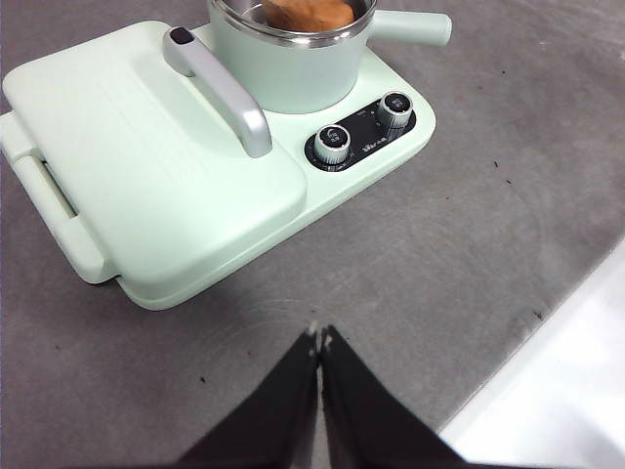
1. Could you estimate how far point (276, 29) is from the camera?
(A) 8.2 centimetres
(B) 13.5 centimetres
(C) 36.5 centimetres
(D) 22.2 centimetres
(C)
2. Could you estimate how far point (263, 96) is from the camera?
(A) 24.3 centimetres
(B) 42.8 centimetres
(B)
3. Could you estimate how far point (585, 82) is from the camera?
(A) 17.4 centimetres
(B) 32.7 centimetres
(C) 9.2 centimetres
(D) 61.5 centimetres
(D)
4. Could you estimate how far point (145, 71) is from the camera?
(A) 40.7 centimetres
(B) 19.7 centimetres
(A)
5. Could you estimate how far point (524, 130) is from the camera?
(A) 30.6 centimetres
(B) 55.6 centimetres
(C) 100.9 centimetres
(D) 183.3 centimetres
(B)
6. Could you estimate how far point (377, 107) is from the camera?
(A) 45.9 centimetres
(B) 86.6 centimetres
(C) 24.3 centimetres
(A)
7. Calculate the distance from point (381, 210) to point (585, 82).
(A) 98.7 centimetres
(B) 61.4 centimetres
(C) 38.1 centimetres
(D) 158.7 centimetres
(C)
